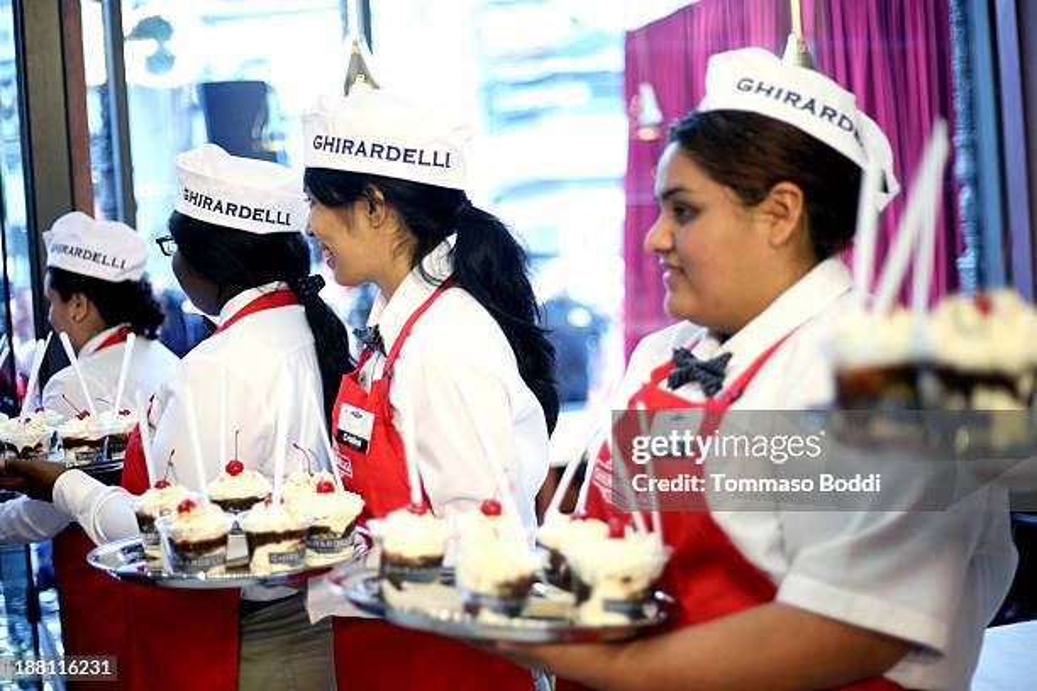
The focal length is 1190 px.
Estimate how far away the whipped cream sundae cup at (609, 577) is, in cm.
142.2
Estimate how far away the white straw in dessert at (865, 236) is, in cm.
99.5
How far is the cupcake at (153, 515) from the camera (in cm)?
209.8
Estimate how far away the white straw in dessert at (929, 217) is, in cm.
92.0
